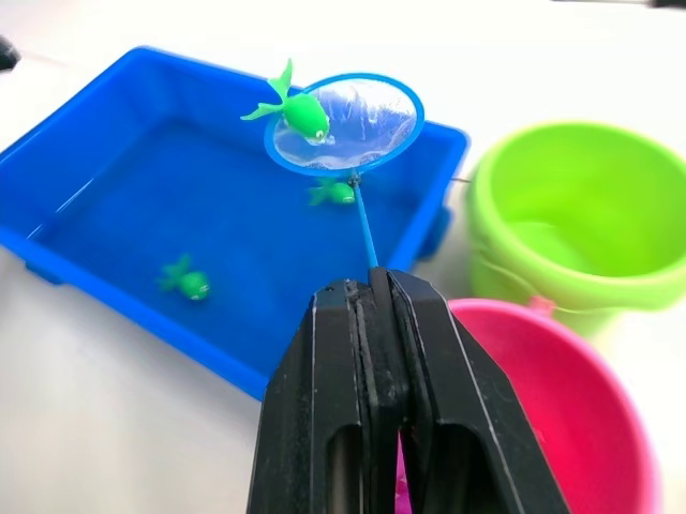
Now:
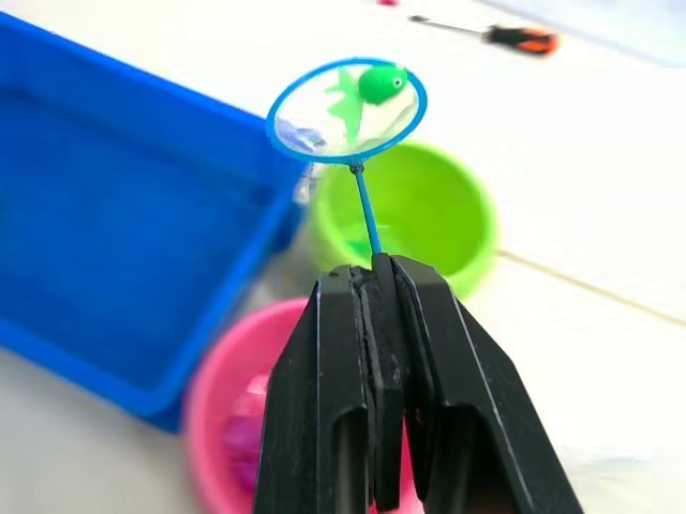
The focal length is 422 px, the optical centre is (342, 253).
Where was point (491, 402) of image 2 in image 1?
on the gripper
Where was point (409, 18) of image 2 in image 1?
out of view
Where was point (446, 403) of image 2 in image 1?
on the gripper
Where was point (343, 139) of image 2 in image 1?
moved
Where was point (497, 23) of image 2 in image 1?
out of view
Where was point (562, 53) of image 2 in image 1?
out of view
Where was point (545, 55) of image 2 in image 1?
out of view
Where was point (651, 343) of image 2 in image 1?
out of view
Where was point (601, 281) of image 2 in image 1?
out of view
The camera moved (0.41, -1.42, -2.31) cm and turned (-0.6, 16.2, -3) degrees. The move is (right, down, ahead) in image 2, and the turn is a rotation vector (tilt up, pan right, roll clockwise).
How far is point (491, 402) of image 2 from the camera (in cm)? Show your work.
Match in image 1: it moves with the camera, so can't triangulate
Estimated depth ≈ 5.7 cm
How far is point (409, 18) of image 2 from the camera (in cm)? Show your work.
Match in image 1: out of view, so can't triangulate
Estimated depth ≈ 53.6 cm
